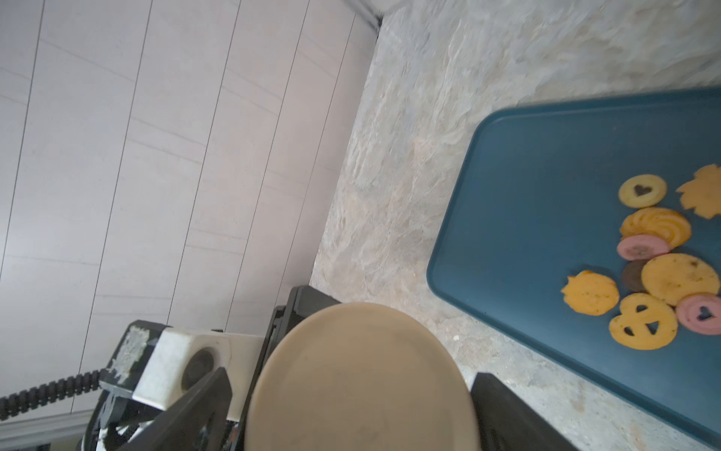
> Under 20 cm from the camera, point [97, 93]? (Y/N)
N
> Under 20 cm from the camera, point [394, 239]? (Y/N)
N
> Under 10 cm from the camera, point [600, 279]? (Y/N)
N
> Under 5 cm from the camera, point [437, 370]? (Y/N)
N
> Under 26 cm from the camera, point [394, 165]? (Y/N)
N
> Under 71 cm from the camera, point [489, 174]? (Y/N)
Y
